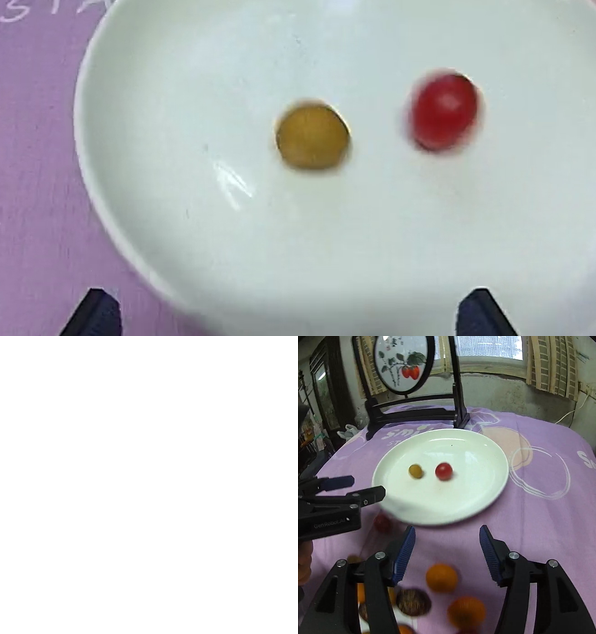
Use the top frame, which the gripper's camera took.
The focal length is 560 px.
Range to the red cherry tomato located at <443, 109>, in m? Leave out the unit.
0.210
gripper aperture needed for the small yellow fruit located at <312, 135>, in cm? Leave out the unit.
2.8
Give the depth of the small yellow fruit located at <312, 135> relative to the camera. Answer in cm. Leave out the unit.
20.8
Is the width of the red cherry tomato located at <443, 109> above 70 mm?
No.
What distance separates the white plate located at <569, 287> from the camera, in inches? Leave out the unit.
7.3
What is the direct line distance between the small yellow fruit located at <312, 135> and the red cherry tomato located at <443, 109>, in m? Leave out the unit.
0.052
